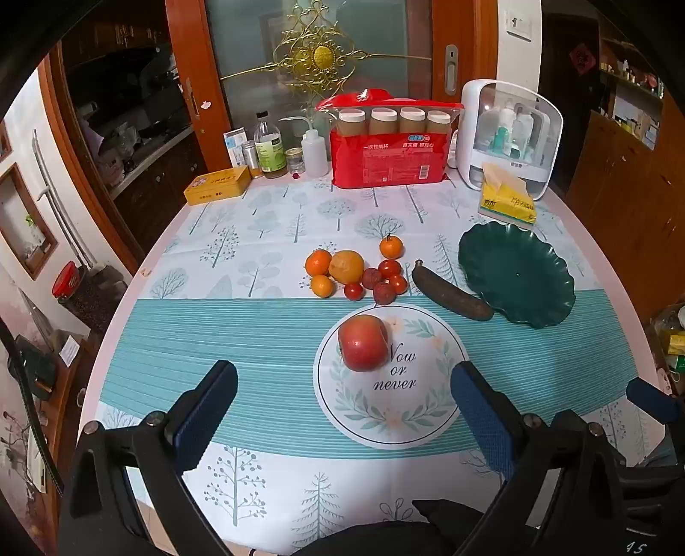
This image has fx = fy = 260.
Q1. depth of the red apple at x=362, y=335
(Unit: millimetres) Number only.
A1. 285

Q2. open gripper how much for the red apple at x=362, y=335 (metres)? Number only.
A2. 0.054

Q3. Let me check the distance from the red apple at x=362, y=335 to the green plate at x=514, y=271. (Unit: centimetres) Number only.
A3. 31.5

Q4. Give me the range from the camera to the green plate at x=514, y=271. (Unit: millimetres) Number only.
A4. 393

